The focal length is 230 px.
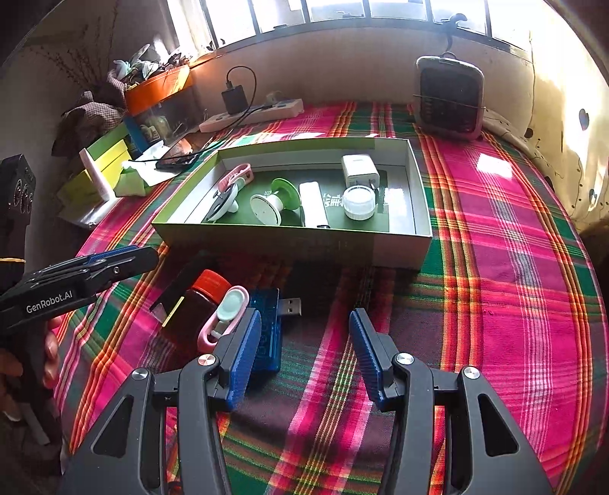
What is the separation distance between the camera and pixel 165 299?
0.148 m

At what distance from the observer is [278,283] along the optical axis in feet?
0.560

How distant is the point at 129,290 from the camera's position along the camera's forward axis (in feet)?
0.644

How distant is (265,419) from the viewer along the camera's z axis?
0.360 ft

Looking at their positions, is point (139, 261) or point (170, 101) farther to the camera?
point (170, 101)

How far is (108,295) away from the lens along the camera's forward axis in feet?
0.648

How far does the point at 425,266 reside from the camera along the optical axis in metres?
0.156

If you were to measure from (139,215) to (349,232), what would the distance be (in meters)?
0.325

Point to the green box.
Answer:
(419, 213)

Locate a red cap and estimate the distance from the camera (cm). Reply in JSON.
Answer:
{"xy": [212, 285], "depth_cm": 15.0}

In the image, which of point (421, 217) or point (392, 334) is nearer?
point (392, 334)

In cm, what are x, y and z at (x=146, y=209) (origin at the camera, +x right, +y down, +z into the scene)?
(-24.3, -7.1, 30.0)

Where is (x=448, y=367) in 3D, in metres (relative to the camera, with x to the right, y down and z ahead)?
(0.087, 0.067, 0.109)

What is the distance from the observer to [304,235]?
0.156 m

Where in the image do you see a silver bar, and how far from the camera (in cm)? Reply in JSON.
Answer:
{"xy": [312, 206], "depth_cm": 20.1}

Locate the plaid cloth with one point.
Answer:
(514,248)

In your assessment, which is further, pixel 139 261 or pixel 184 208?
pixel 184 208

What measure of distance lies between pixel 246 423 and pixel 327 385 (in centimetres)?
5.5

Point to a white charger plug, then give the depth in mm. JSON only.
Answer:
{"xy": [358, 170], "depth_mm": 209}

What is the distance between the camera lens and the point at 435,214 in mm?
188

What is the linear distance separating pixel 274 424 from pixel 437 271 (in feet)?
0.488

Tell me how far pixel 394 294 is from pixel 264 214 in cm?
12.2

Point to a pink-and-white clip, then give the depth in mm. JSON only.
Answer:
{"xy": [225, 316], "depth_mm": 136}
